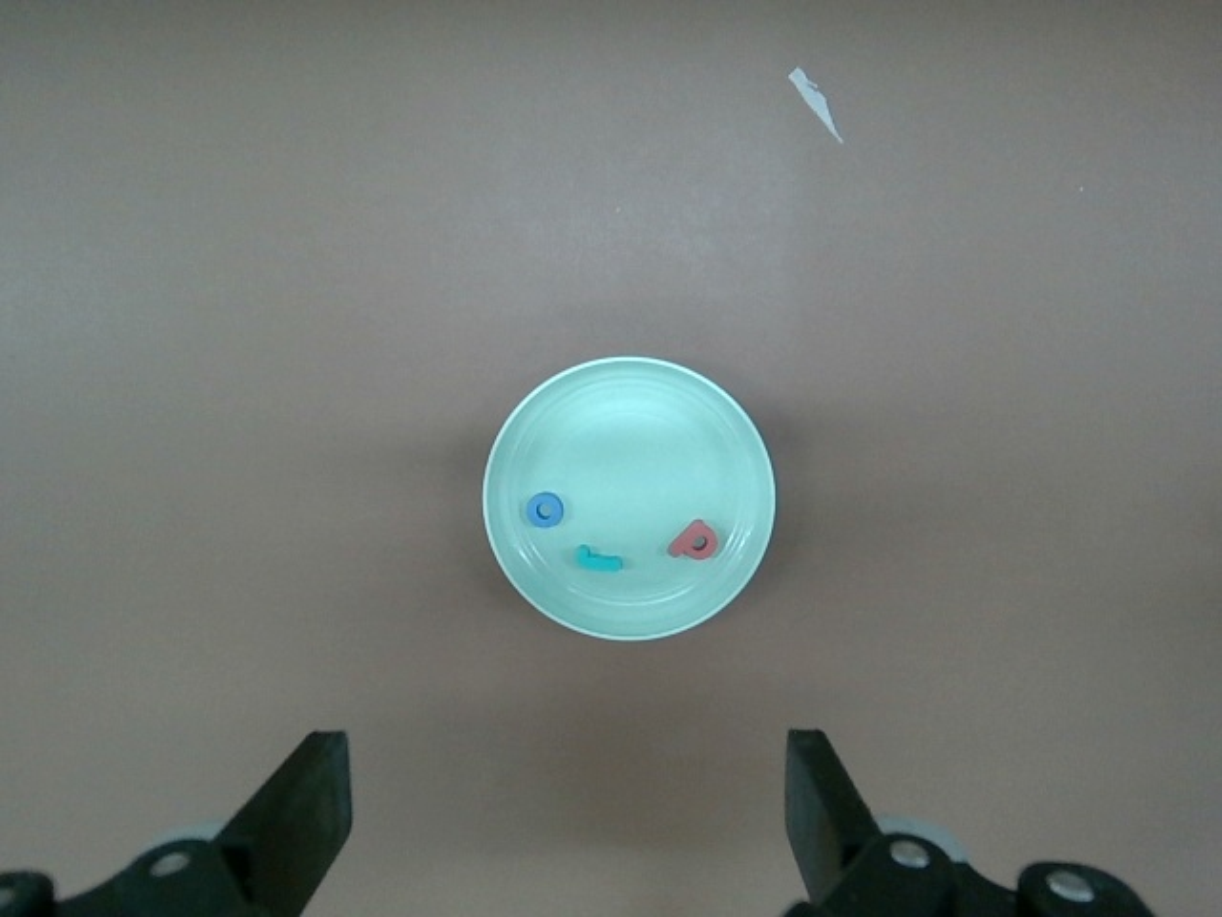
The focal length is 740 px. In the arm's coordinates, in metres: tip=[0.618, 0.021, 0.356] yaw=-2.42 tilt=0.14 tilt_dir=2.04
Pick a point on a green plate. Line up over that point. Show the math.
Green plate: pixel (638, 453)
Spot straight below the gripper: (620, 439)
Error right in the image ~ 0.013 m
Error up in the image ~ -0.010 m
Image right, in the arm's axes = (cos(yaw), sin(yaw)) = (cos(-2.42), sin(-2.42)) = (-0.751, -0.661)
Image up, in the arm's axes = (-sin(yaw), cos(yaw)) = (0.661, -0.751)
Move = error right * image right + error up * image up = 0.013 * (-0.751, -0.661) + (-0.010) * (0.661, -0.751) = (-0.016, -0.001) m
New position = tip + move = (0.618, 0.021) + (-0.016, -0.001) = (0.602, 0.020) m
Length of the move = sqrt((-0.016)**2 + (-0.001)**2) = 0.016 m
Lined up to begin with (within 0.02 m)? 0.016 < 0.02, so yes
